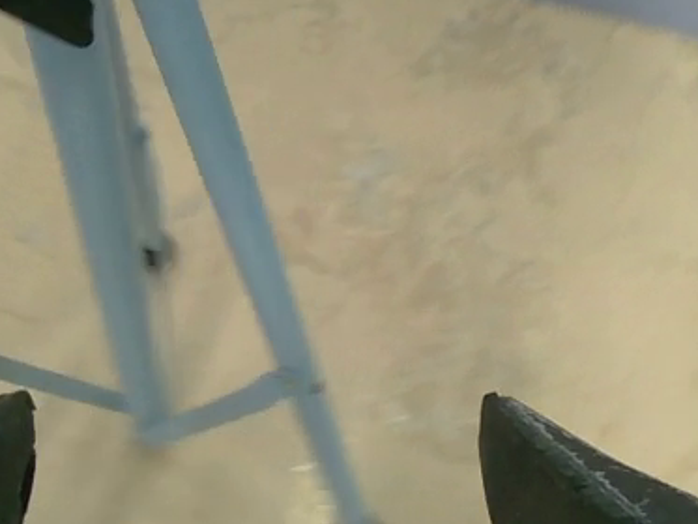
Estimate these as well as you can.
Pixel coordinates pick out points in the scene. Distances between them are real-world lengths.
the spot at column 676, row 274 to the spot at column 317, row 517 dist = 26.8 centimetres
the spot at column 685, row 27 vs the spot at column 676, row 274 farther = The spot at column 685, row 27
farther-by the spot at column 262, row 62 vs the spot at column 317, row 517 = 18.6 centimetres
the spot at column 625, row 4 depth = 64.9 centimetres
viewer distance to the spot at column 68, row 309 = 44.1 centimetres
